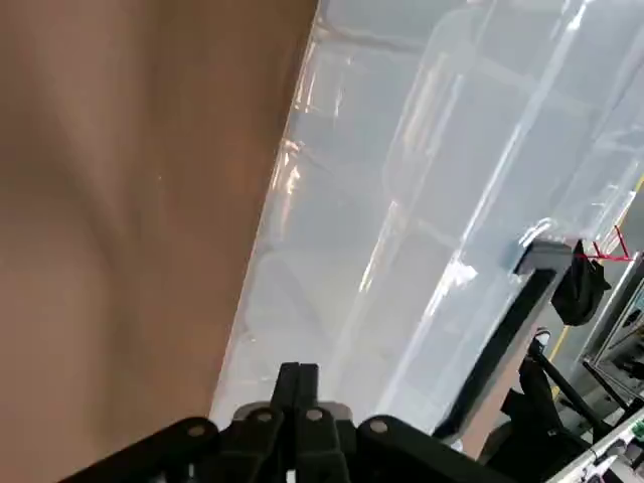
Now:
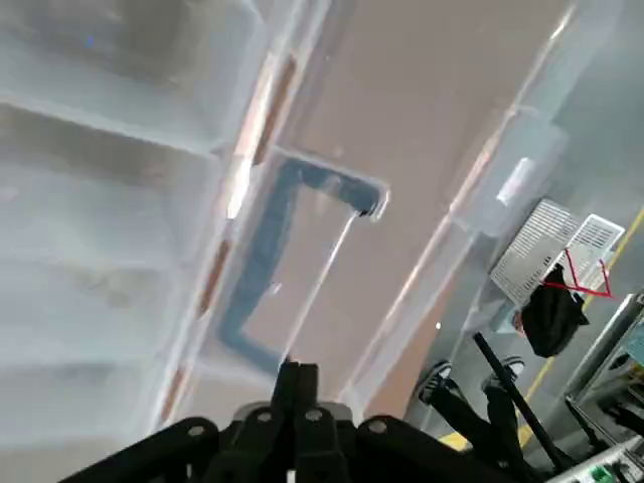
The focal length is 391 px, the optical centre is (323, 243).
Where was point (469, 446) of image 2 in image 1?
[506, 419]
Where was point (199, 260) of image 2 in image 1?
[489, 320]
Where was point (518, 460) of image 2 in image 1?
[561, 427]
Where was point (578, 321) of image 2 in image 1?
[603, 286]
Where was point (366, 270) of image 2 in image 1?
hidden
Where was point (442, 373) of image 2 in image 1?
hidden
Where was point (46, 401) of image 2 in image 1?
hidden
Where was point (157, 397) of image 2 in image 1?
hidden
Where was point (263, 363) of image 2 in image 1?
hidden
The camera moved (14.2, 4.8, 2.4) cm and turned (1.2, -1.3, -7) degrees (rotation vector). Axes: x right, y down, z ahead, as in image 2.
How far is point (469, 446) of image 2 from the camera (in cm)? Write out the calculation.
Match in image 1: (506, 419)
Lens distortion: small
Without the rotation = (506, 419) rotated by (-1.2, 1.3, 7) degrees = (495, 453)
Parallax in x = 495 - 469 = 26 px
Pixels from centre = 495 - 323 = 172 px
Depth = (focal length * move right - pixels from centre * move ahead) / parallax = (391 * 14.2 - 172 * 2.4) / 26 = (5552.2 - 412.8) / 26 = 5139.4 / 26 = 197.7 cm
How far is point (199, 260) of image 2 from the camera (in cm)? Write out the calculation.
Match in image 1: (489, 320)
Lens distortion: small
Without the rotation = (489, 320) rotated by (-1.2, 1.3, 7) degrees = (489, 350)
Parallax in x = 489 - 199 = 290 px
Pixels from centre = 489 - 323 = 166 px
Depth = (focal length * move right - pixels from centre * move ahead) / parallax = (391 * 14.2 - 166 * 2.4) / 290 = (5552.2 - 398.4) / 290 = 5153.8 / 290 = 17.8 cm
